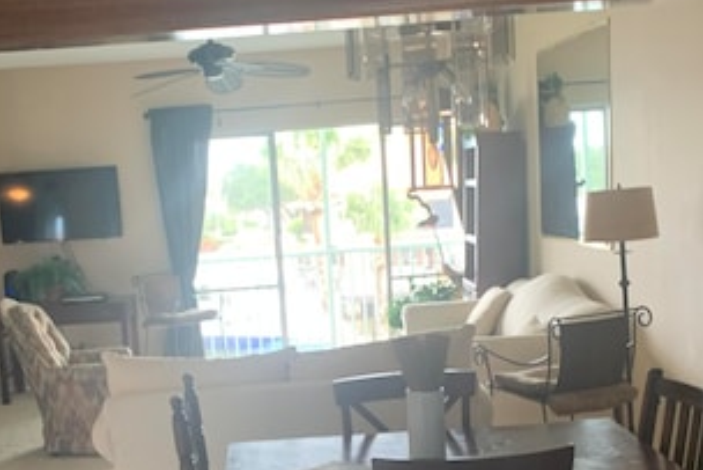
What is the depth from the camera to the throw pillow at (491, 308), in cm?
593.9
